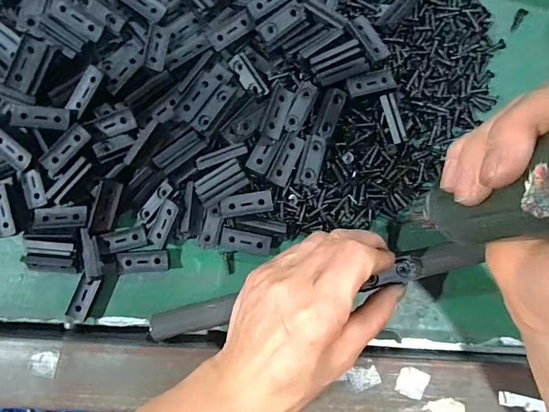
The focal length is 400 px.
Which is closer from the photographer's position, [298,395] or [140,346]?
[298,395]

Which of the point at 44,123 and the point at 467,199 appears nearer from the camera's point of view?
the point at 467,199

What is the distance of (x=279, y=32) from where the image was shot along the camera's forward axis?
0.891ft

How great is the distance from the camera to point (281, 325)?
20.9cm

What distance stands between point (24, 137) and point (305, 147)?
187mm

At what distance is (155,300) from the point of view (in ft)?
0.93

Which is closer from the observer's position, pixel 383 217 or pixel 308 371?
pixel 308 371

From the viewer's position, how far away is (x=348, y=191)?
279 millimetres

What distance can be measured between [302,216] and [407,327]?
107 mm

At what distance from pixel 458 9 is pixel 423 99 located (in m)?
0.08

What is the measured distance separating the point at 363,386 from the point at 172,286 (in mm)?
148

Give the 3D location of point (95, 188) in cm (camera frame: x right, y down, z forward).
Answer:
(-12.1, -1.2, 27.0)

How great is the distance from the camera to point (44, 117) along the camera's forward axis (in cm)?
26.2

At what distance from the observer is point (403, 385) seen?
27.1 cm

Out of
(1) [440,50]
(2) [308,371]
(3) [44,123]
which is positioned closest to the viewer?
(2) [308,371]

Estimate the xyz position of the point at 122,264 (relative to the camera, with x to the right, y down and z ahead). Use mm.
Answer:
(-106, 41, 277)

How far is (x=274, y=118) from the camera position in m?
0.27

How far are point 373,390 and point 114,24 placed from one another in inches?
12.06

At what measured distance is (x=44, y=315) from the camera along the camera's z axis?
0.934 feet

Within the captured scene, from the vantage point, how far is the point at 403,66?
0.944ft

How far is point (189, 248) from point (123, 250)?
0.05 meters

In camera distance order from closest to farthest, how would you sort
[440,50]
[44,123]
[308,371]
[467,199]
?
[467,199] → [308,371] → [44,123] → [440,50]

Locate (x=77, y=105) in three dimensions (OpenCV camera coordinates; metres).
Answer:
(-0.131, -0.067, 0.266)
